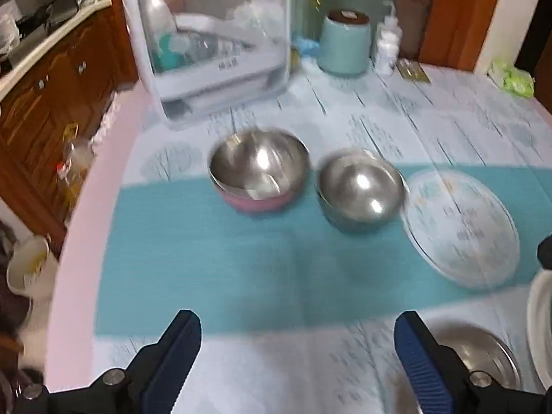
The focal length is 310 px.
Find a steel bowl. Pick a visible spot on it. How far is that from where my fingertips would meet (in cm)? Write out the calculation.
Where the fingertips would meet: pixel (293, 316), depth: about 13.1 cm
Steel bowl: pixel (258, 167), depth: about 38.4 cm
Ahead = object depth - fingertip depth = 38.4 - 13.1 = 25.3 cm
Right of the fingertips: about -4.5 cm
Down from the fingertips: about -12.1 cm
Distance = sqrt(ahead^2 + right^2 + down^2) = sqrt(25.3^2 + (-4.5)^2 + (-12.1)^2) = 28.4 cm
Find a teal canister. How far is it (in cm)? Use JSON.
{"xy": [345, 47], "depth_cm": 53.8}
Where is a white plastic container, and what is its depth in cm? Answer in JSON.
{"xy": [208, 18], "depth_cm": 35.6}
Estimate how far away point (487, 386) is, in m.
0.068
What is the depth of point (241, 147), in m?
0.375
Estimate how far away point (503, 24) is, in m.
0.557
